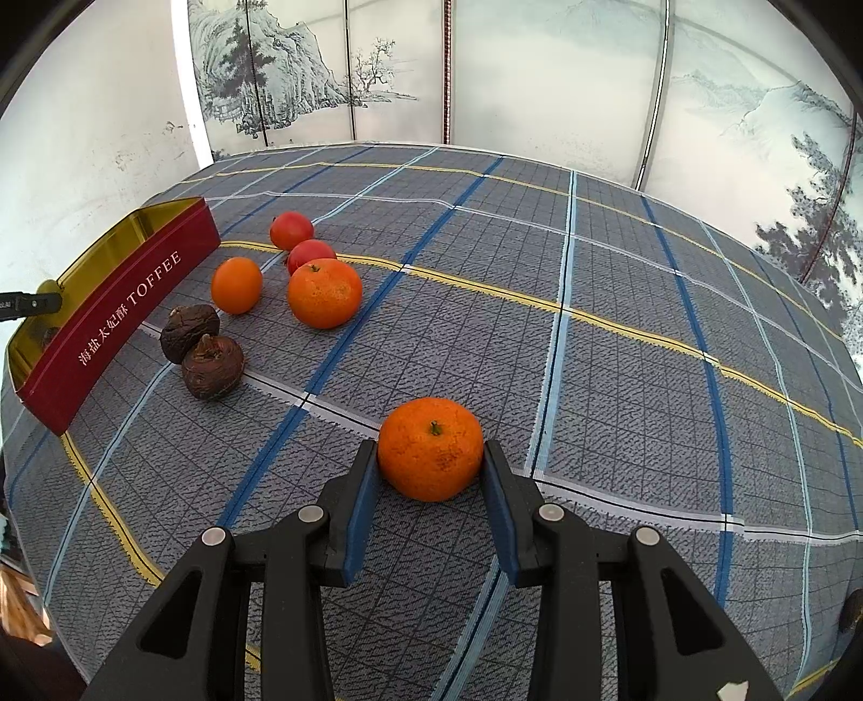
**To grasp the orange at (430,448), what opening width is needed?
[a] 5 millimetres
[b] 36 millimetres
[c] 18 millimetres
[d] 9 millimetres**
[b]

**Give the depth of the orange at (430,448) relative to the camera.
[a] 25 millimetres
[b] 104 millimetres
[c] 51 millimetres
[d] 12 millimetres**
[b]

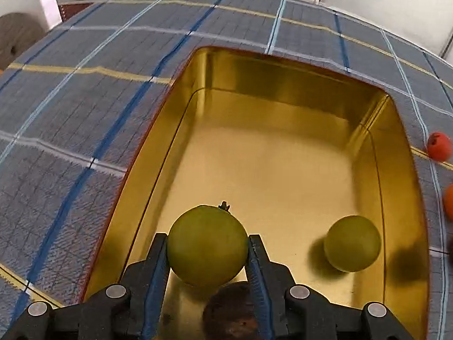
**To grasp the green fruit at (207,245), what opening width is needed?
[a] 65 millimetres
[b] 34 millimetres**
[b]

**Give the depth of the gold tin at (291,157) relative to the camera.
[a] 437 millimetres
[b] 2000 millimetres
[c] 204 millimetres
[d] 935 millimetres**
[c]

